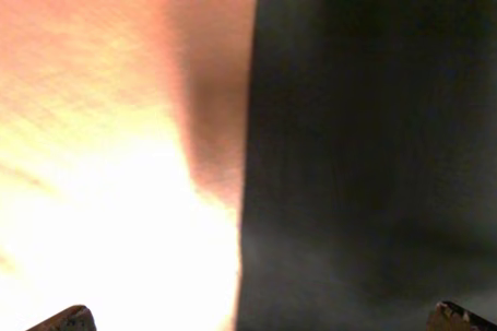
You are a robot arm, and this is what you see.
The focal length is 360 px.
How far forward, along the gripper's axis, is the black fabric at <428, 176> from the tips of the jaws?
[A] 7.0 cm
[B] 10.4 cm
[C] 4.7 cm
[B]
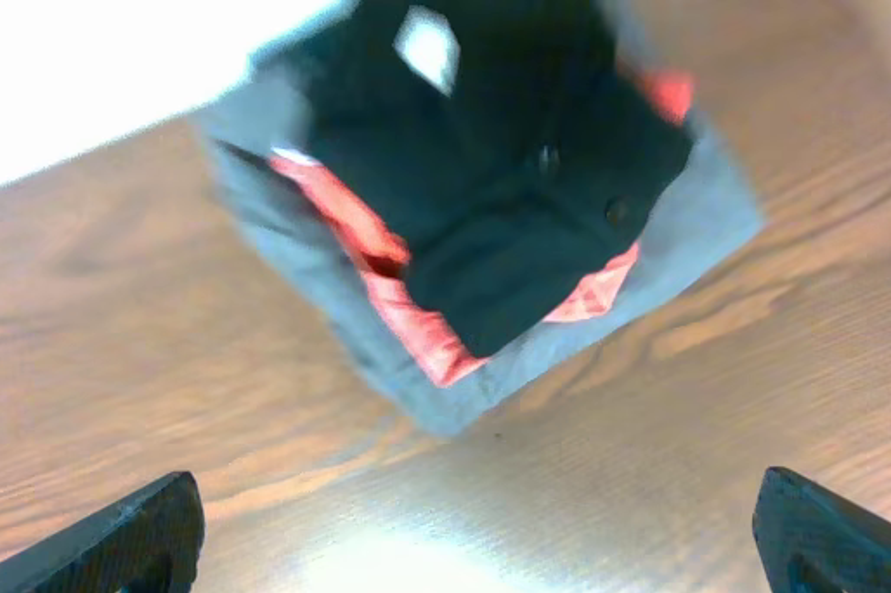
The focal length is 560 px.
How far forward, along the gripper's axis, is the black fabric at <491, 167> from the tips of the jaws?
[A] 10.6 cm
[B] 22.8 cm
[B]
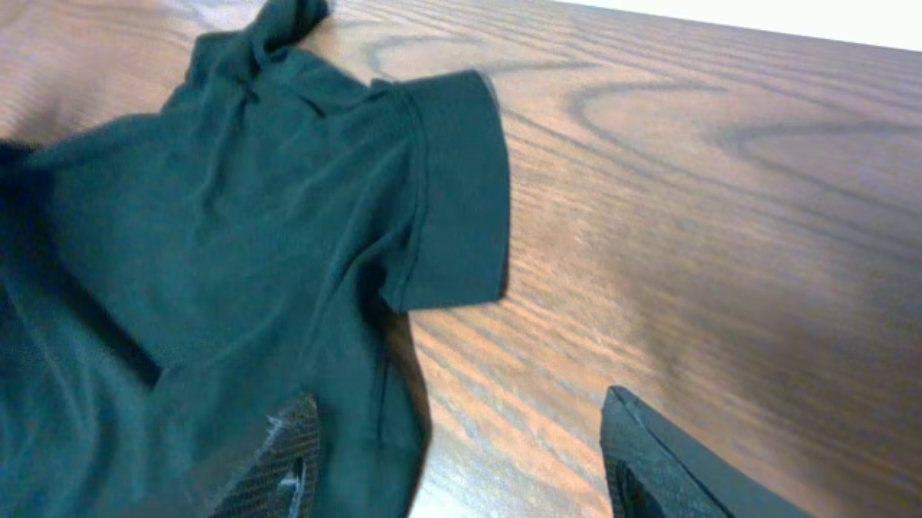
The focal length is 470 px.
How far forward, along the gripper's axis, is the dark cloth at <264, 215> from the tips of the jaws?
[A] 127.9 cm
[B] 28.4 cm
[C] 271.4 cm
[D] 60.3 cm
[B]
